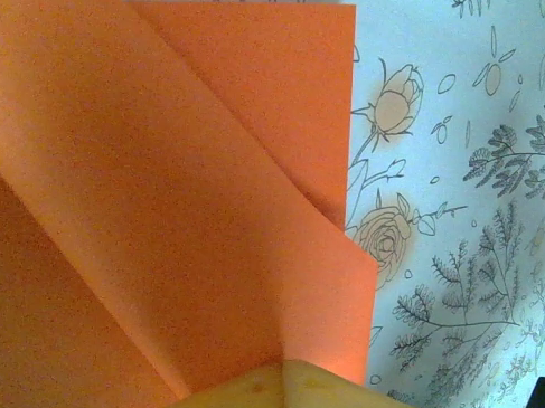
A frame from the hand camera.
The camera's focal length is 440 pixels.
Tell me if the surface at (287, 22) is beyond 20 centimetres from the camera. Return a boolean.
false
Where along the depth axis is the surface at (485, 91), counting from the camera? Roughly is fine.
roughly 13 centimetres
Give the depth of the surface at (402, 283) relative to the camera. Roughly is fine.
roughly 13 centimetres
